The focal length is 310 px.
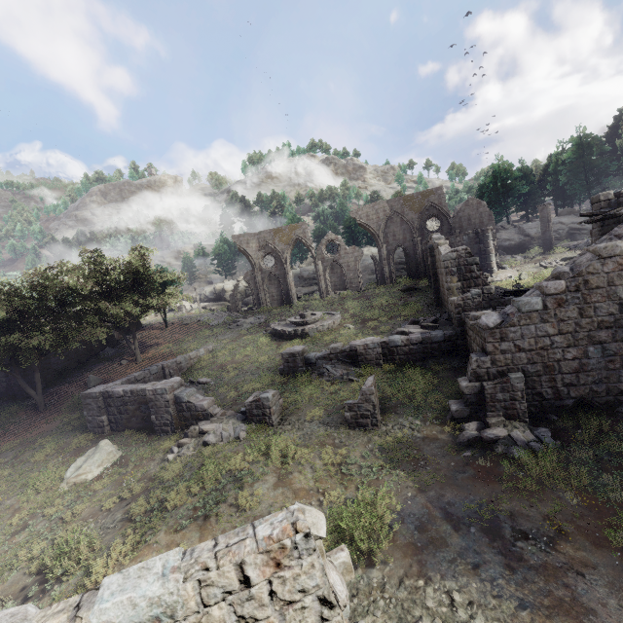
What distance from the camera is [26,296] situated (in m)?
20.3

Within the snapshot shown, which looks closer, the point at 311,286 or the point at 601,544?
the point at 601,544

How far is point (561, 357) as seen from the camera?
1097 centimetres

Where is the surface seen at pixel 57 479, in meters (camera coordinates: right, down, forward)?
(-11.10, 7.35, 13.64)

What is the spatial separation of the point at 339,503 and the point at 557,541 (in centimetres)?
549

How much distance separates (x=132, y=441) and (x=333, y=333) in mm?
14794

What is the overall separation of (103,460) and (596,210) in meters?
29.0

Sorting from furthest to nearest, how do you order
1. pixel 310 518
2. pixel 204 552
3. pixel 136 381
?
pixel 136 381 > pixel 310 518 > pixel 204 552

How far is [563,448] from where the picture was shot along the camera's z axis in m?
10.0

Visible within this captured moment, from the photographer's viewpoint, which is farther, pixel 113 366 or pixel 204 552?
pixel 113 366

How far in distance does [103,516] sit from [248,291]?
46.4 meters

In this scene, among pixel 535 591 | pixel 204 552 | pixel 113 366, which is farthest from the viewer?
pixel 113 366

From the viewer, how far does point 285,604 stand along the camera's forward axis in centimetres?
336

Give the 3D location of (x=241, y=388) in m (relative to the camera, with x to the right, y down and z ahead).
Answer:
(-4.20, 4.67, 18.80)

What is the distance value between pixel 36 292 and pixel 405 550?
25.5 m

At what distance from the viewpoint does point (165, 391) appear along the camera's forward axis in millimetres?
15375

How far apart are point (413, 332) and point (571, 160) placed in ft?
181

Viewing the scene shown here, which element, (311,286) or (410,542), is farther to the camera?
(311,286)

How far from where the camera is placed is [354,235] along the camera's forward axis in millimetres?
62375

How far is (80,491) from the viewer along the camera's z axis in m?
13.0

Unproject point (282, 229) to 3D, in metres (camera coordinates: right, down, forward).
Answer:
(-3.55, -10.18, 38.56)

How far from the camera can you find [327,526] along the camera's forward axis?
8602 millimetres

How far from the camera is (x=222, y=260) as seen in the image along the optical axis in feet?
222
